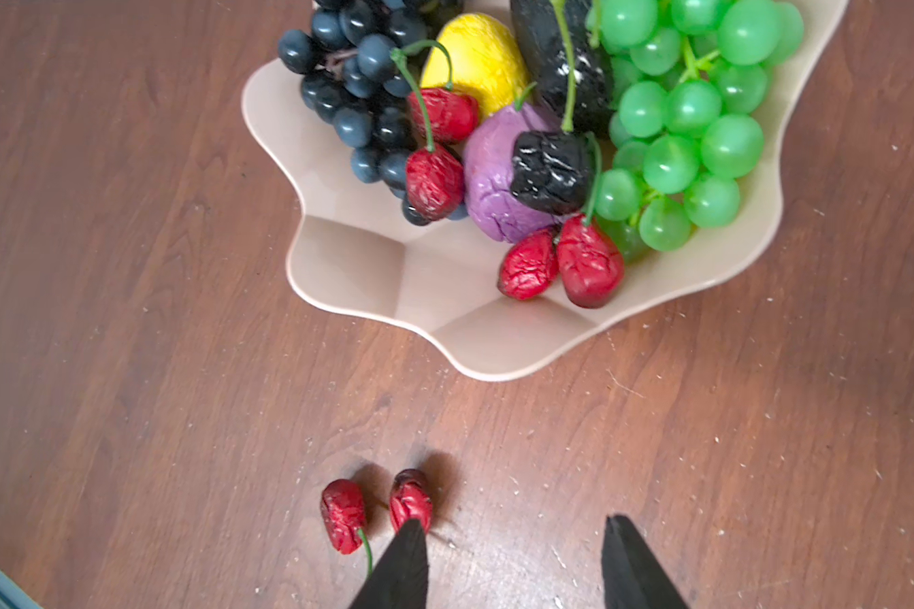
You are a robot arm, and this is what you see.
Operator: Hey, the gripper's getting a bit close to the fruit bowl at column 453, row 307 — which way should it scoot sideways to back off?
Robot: right
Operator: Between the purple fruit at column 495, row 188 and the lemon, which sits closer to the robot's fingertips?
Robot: the purple fruit
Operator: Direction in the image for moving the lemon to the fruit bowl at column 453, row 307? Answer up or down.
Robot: down
